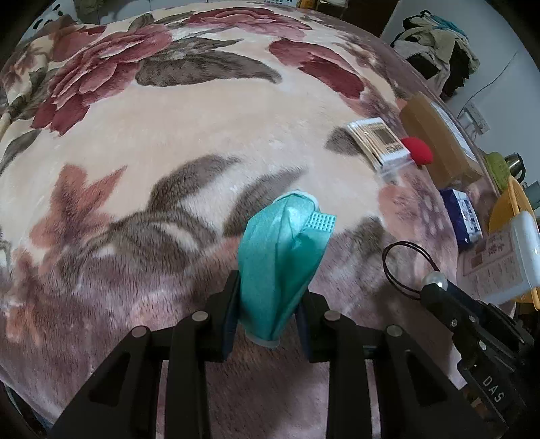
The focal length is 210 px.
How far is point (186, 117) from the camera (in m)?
0.22
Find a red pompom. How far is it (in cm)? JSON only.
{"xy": [421, 153], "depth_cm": 22.2}
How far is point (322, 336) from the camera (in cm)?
7.0
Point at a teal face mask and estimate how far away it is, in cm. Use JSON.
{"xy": [284, 242], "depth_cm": 9.2}
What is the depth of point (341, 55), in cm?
33.2
